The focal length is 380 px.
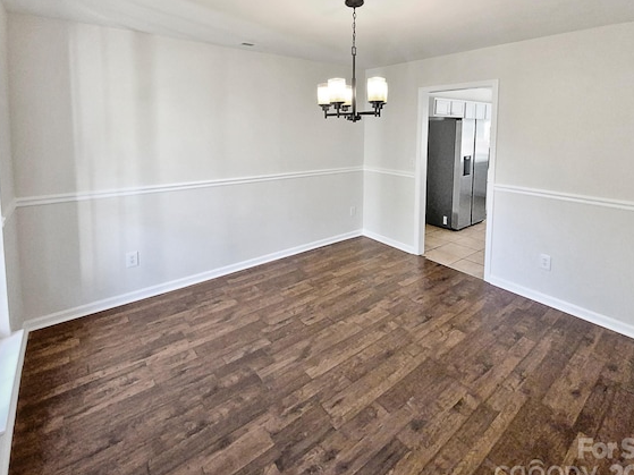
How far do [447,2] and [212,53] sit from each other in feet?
7.56

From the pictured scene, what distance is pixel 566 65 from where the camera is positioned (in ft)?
9.96

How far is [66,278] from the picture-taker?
328 centimetres

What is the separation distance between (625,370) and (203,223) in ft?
12.4

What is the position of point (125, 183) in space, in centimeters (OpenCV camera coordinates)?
(-172, -49, 347)

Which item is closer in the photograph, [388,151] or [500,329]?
[500,329]

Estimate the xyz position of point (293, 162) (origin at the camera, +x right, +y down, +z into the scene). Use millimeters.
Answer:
(-284, -913, 4609)

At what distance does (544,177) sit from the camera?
334 cm

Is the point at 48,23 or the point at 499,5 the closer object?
the point at 499,5

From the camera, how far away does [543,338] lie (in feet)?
9.52

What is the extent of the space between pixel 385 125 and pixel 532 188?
2.11 metres

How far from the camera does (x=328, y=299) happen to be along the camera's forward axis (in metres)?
3.61

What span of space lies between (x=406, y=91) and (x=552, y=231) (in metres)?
2.32

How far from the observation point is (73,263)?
330cm

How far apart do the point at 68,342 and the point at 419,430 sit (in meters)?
2.62

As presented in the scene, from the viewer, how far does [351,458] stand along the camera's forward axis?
1.89 meters

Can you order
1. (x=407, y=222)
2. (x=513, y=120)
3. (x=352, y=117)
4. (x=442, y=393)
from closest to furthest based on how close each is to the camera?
1. (x=442, y=393)
2. (x=352, y=117)
3. (x=513, y=120)
4. (x=407, y=222)

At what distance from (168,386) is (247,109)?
2.84m

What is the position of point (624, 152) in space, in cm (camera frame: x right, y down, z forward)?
(236, -65, 280)

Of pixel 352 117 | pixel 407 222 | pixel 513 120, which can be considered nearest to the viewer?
pixel 352 117

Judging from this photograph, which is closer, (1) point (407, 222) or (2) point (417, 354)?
(2) point (417, 354)

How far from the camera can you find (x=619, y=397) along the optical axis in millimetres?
2253

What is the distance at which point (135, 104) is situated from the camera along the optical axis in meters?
3.39
